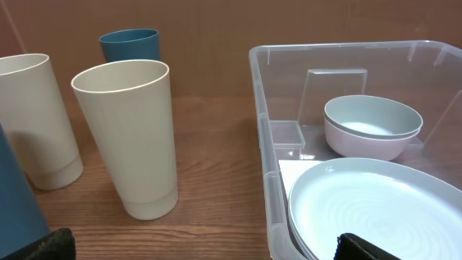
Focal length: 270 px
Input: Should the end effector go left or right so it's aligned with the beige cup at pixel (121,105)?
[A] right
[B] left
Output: [B] left
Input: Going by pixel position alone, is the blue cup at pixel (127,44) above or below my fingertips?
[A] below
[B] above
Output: [B] above
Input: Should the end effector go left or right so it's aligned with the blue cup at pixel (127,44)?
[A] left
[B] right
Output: [A] left
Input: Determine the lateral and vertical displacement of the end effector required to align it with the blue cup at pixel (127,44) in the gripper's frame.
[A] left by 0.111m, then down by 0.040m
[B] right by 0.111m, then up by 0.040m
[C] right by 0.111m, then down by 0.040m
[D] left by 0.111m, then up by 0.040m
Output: [D] left by 0.111m, then up by 0.040m
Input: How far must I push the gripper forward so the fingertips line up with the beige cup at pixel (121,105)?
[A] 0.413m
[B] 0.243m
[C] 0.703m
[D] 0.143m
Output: [D] 0.143m
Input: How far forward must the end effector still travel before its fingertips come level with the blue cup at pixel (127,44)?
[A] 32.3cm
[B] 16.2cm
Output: [A] 32.3cm
